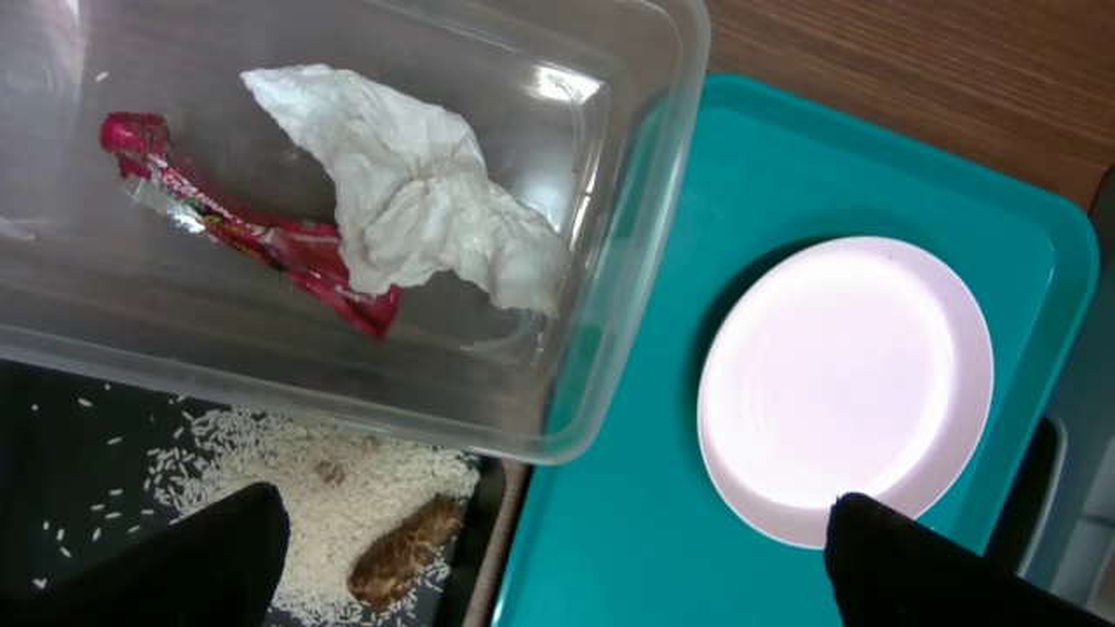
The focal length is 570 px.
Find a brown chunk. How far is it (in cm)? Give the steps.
Location: (396, 558)
Edges: (387, 534), (424, 566)
Size in pixels = √((424 - 387)² + (566 - 534)²) = 49 px
Physical size ≈ 2.7 cm
Depth = focal length · physical size / size in pixels = 570 · 2.7 / 49 = 31.4 cm
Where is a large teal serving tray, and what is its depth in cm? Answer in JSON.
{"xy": [636, 554], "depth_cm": 34.6}
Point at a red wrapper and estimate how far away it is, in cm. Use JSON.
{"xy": [297, 244], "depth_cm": 25.6}
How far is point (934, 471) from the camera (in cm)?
34.8
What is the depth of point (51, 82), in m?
0.263
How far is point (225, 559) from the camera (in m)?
0.078
